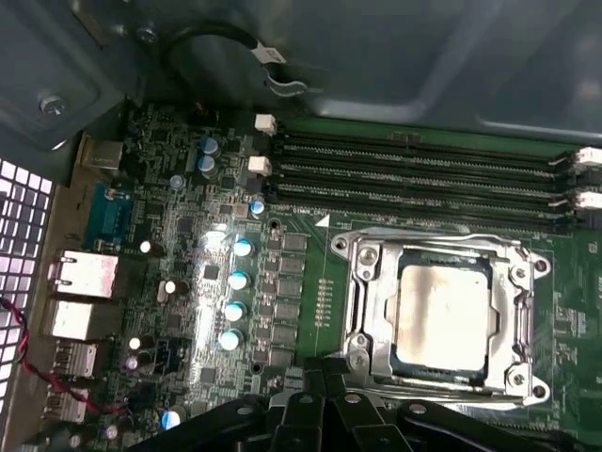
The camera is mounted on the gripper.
Check whether the surface at (230, 20) lies at a greater depth than the cpu at (441, 315).
No

Check whether the distance from the camera to the metal-framed socket at (362, 319) is below 10 centimeters.
No

Please compare the surface at (530, 144) and the surface at (60, 218) and say which is nearer to the camera.
The surface at (60, 218)

the surface at (119, 54) further than 10 centimeters from cam
Yes

Let me check the distance from the metal-framed socket at (362, 319) to the cpu at (441, 315). In centimetres, please. A rough figure will do.
Approximately 3 centimeters

How far from the surface at (530, 144) is the surface at (532, 78), in centimetres? A rough figure will do.
Approximately 5 centimeters

